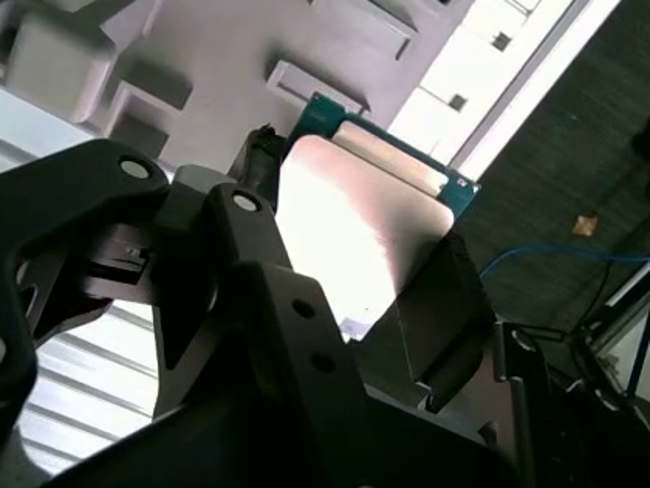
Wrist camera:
Compute the depth of pixel (480, 90) in camera coordinates. Answer: roughly 0.35 metres
pixel (624, 166) further than 3 metres from cam
Answer yes or no. Answer: no
Who's closer to the camera, pixel (627, 11) or pixel (520, 226)? Answer: pixel (627, 11)
Pixel (505, 178) — depth? Answer: roughly 1.30 metres
Check whether the distance from the camera to pixel (550, 197) is below 3 metres. Answer yes or no. Answer: yes
Please report the distance between the lens and pixel (513, 175). Answer: roughly 1.29 metres
